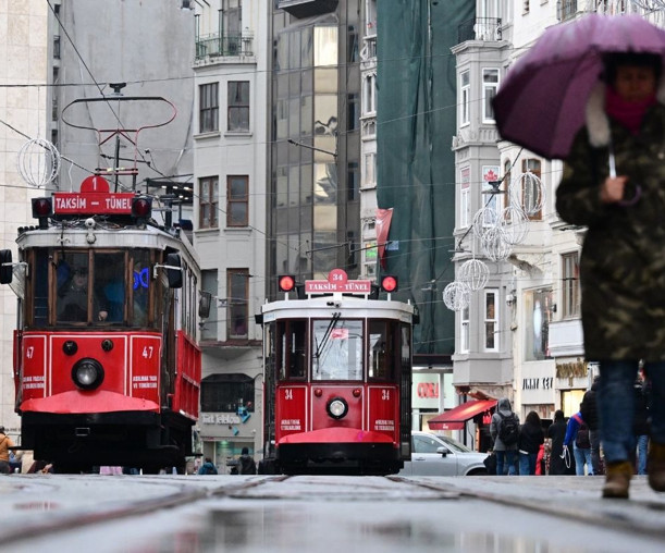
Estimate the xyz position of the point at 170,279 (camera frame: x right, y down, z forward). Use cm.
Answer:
(-215, 4, 2491)

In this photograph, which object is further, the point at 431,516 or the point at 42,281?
the point at 42,281

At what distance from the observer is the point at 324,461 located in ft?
95.3

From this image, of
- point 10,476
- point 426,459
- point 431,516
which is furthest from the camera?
point 426,459

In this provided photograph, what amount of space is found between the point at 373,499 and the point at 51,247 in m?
17.3

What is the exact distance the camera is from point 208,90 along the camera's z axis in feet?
253

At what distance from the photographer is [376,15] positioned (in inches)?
2805

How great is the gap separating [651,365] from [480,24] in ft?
165

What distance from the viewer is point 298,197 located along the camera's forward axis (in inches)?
2968

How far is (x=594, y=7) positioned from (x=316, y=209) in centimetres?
3310

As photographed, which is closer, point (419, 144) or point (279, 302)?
point (279, 302)

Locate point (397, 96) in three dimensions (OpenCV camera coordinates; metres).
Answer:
(2.30, -6.33, 66.12)

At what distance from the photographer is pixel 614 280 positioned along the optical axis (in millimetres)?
7965

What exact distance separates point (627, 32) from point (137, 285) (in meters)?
17.0

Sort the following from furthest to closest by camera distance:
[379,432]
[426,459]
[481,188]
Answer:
[481,188] → [426,459] → [379,432]

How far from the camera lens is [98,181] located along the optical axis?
82.0 ft

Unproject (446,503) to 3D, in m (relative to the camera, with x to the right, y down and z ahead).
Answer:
(0.45, 0.90, 7.45)

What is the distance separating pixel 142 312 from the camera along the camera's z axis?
24.6 metres

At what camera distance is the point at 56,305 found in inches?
969

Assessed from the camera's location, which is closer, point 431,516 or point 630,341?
point 431,516

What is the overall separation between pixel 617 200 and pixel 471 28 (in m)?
53.2

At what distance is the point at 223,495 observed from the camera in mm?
8164

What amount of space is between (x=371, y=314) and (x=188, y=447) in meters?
3.53
